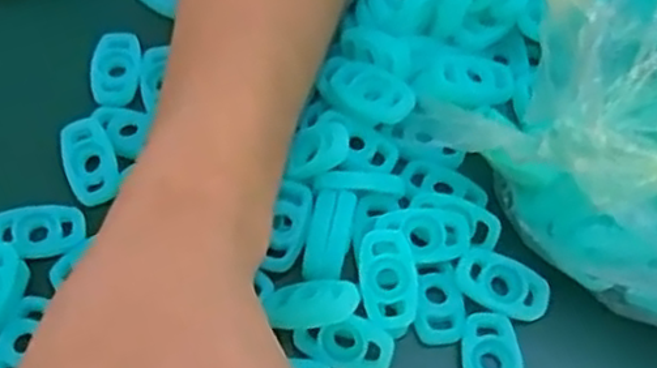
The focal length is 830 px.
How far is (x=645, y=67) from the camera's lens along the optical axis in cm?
22.5

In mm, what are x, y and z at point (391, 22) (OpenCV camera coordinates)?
(23, -59, 305)

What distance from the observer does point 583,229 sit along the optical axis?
0.857ft

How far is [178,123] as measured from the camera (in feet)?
0.769

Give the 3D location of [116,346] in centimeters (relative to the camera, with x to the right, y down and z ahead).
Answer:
(-4.9, 3.8, 18.9)

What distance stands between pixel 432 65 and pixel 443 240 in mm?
65

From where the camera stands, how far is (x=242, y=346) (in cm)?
20.4

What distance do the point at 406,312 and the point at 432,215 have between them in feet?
0.118

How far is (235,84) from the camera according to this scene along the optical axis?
0.249m

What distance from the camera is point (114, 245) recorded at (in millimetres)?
213

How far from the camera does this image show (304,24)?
27.8 centimetres

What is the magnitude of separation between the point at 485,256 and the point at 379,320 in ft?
0.145

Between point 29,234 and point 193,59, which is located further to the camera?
point 29,234

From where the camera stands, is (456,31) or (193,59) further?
(456,31)

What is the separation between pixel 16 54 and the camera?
380mm

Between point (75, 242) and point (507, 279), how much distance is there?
148 millimetres

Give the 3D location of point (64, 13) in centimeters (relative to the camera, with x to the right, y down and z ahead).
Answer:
(-12.5, -8.1, 38.8)

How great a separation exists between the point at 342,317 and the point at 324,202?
0.043 metres

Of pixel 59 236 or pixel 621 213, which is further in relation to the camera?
pixel 59 236

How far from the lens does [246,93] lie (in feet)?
0.823

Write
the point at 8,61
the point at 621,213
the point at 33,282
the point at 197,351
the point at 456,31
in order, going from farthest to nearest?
the point at 8,61 → the point at 456,31 → the point at 33,282 → the point at 621,213 → the point at 197,351

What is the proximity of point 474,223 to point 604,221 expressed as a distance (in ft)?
0.148

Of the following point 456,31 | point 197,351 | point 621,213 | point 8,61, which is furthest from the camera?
point 8,61
